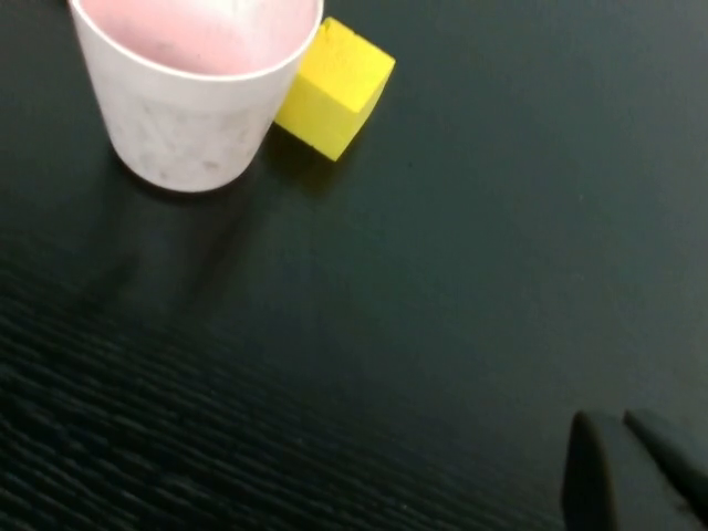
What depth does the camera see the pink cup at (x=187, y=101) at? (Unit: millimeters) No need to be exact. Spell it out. two hundred fourteen millimetres
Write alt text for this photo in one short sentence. A pale pinkish cup and a yellow block sit side by side on a dark surface, with a dark gripper at the bottom right.
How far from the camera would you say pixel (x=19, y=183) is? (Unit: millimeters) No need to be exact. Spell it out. two hundred sixty-five millimetres
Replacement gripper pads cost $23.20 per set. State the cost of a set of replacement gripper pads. $23.20 per set
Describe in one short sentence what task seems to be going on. A robot or hand-held gripper seems to be approaching objects on a dark tabletop, perhaps to pick one up.
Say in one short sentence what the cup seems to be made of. The cup seems to be made of plastic.
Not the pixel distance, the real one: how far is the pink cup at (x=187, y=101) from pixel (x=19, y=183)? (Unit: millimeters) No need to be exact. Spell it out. ninety-five millimetres
